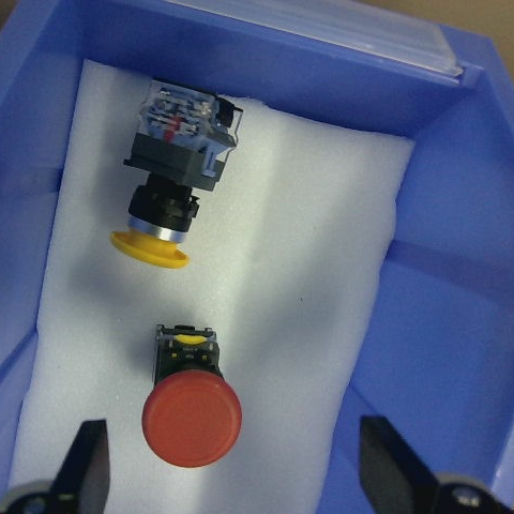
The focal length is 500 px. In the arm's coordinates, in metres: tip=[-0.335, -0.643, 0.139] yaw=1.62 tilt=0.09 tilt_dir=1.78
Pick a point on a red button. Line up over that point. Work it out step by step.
Red button: at (191, 412)
Where the gripper would land: (219, 402)
Offset right in the picture ≈ -0.010 m
Offset up in the picture ≈ -0.004 m
Picture right, in the arm's axes = (cos(yaw), sin(yaw)) = (cos(1.62), sin(1.62)) = (-0.049, 0.999)
Picture up, in the arm's axes = (-sin(yaw), cos(yaw)) = (-0.999, -0.049)
Move = offset right × picture right + offset up × picture up = -0.010 × (-0.049, 0.999) + (-0.004) × (-0.999, -0.049) = (0.004, -0.010) m
Target = tip + move = (-0.335, -0.643) + (0.004, -0.010) = (-0.331, -0.653) m
Length of the move = √(0.004² + (-0.010)²) = 0.011 m
Lined up before moving (within 0.02 m)? 0.011 < 0.02, so yes
